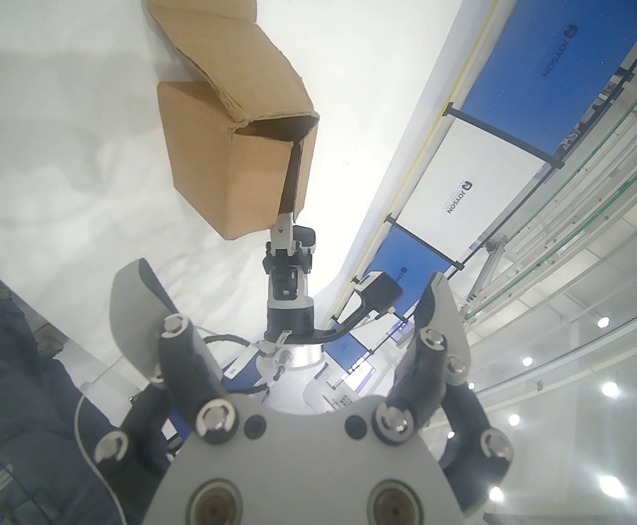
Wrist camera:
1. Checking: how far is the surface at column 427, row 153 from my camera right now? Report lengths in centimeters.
Around 283.4cm.
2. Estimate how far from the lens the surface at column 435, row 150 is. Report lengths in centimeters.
The surface at column 435, row 150 sits about 275.2cm away.
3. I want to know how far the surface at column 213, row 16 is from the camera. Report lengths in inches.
5.4in.
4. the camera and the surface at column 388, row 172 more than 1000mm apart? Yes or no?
yes
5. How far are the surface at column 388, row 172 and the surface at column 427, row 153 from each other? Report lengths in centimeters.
Around 82.3cm, point to point.
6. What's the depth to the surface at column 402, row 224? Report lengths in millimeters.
Estimated at 3370mm.
